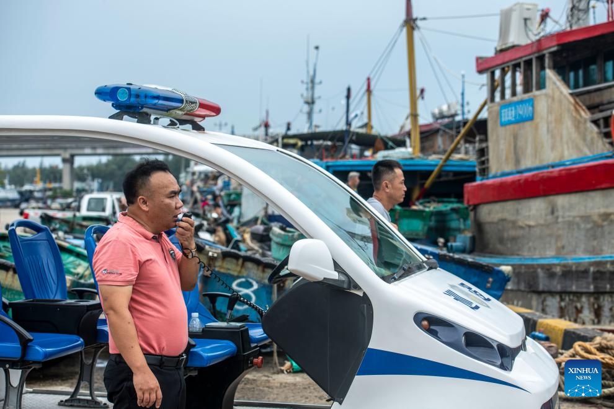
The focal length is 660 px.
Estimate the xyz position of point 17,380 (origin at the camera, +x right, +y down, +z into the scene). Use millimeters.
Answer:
(-1762, 1074, 4000)

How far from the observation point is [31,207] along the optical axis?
3023cm

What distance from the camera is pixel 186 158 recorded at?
3174 mm

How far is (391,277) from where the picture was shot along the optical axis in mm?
2941

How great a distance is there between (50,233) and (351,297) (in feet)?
9.16

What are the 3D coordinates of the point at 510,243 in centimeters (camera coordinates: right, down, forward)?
(347, 66, 1123)

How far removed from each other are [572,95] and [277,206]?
390 inches

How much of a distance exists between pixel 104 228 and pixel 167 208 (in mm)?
2074

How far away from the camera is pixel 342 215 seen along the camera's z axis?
10.9ft

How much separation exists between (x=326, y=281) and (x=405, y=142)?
2488cm

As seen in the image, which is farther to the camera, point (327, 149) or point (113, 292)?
point (327, 149)

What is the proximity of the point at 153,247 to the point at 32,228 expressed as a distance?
227 cm

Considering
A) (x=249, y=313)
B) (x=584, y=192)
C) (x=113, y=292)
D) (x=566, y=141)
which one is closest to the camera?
(x=113, y=292)

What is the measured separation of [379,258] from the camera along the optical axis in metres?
3.12

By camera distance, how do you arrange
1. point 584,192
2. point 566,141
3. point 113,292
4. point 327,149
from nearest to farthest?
1. point 113,292
2. point 584,192
3. point 566,141
4. point 327,149

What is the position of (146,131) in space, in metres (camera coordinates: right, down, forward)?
(-0.75, -0.34, 3.07)

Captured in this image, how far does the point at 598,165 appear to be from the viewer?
9062 millimetres

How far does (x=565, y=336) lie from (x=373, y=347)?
4.37 m

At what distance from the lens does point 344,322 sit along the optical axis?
277 centimetres

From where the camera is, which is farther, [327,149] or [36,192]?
[36,192]

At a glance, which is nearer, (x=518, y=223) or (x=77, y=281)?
(x=77, y=281)

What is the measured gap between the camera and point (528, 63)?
12.2m

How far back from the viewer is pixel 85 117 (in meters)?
3.17
